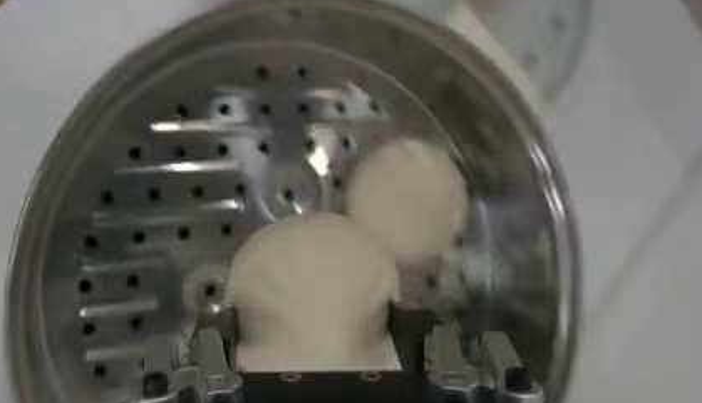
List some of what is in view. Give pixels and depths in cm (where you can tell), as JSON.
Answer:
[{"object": "seated bun", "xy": [409, 196], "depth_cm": 32.0}, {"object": "baozi", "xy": [314, 285]}]

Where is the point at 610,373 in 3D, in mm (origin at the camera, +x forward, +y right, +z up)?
(601, 266, -178)

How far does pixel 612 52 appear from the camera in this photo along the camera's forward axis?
650mm

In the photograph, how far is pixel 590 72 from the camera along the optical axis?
636mm

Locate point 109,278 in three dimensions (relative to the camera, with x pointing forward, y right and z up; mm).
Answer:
(284, -129, -41)

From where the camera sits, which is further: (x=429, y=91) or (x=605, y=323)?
(x=605, y=323)

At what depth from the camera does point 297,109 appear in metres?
0.34

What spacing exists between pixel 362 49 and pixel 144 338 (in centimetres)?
20.7

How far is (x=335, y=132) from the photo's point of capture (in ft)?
1.13

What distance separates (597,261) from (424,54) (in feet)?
1.39

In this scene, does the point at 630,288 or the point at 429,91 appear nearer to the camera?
the point at 429,91

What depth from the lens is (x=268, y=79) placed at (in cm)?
32.6

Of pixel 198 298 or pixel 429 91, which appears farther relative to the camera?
pixel 429 91

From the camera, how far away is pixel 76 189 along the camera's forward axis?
0.910 feet

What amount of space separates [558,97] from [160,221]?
47.2cm

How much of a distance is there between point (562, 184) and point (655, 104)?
0.44 m

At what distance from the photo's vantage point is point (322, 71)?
33.8 cm

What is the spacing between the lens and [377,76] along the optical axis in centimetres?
34.7
